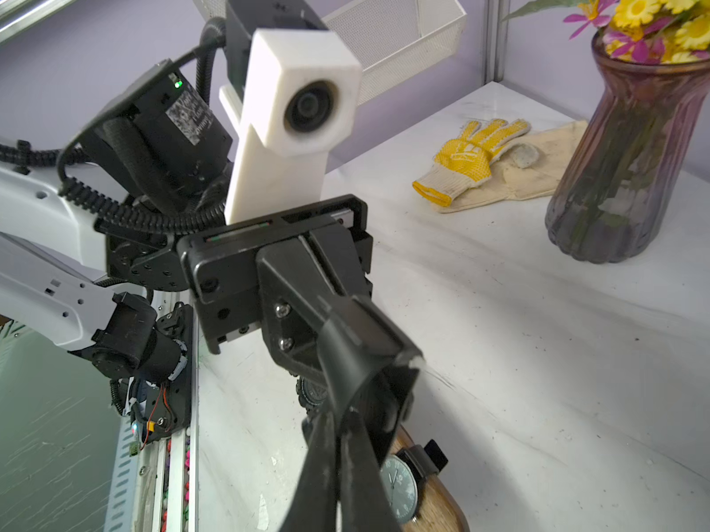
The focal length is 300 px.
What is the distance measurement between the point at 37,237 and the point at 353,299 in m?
0.235

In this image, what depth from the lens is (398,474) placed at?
0.231 meters

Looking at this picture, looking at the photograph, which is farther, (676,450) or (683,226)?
(683,226)

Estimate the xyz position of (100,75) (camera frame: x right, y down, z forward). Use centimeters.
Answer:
(-39.2, -27.4, 42.6)

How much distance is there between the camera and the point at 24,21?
349 mm

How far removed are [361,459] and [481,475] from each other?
0.926ft

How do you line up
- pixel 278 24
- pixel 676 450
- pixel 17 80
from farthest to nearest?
pixel 17 80
pixel 676 450
pixel 278 24

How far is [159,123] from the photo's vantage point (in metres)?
0.147

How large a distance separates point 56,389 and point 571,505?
753 mm

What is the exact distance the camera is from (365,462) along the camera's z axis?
0.073 m

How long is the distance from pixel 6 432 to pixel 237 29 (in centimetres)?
76.2

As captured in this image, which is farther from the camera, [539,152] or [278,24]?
[539,152]

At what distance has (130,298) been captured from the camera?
0.368m

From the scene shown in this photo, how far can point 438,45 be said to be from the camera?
43.9 cm

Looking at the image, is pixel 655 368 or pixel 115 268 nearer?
pixel 115 268

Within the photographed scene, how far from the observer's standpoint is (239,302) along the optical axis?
143mm

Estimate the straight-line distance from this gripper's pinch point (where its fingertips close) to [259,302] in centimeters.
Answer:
7.5

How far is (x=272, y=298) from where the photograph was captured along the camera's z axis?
0.432 ft

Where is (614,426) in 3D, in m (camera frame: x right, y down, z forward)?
(0.230, 0.133, 0.287)

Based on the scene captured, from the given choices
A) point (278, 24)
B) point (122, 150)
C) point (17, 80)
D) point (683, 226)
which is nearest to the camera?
point (278, 24)

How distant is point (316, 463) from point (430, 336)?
323mm

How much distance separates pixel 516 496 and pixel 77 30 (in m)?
0.740

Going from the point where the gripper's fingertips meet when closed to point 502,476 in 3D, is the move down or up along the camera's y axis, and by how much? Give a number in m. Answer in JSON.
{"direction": "down", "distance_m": 0.131}

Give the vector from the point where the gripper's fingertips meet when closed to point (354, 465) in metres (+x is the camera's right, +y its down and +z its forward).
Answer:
(0.006, -0.004, -0.024)

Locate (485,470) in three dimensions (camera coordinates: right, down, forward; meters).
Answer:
(0.121, 0.179, 0.294)

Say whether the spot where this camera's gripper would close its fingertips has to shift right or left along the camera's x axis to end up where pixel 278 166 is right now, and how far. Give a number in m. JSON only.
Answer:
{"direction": "left", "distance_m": 0.026}

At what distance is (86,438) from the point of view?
42.9 centimetres
